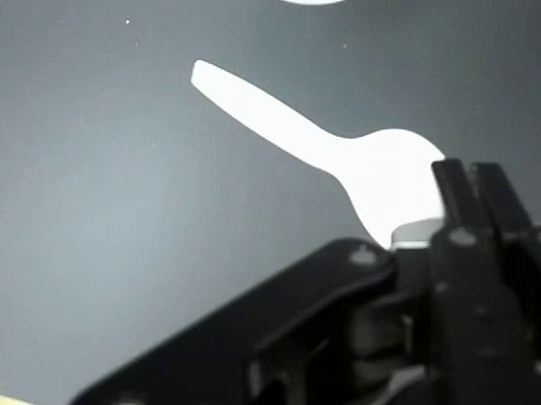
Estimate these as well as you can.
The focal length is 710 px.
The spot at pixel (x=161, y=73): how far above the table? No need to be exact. about 0 centimeters
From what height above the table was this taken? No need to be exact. about 42 centimeters
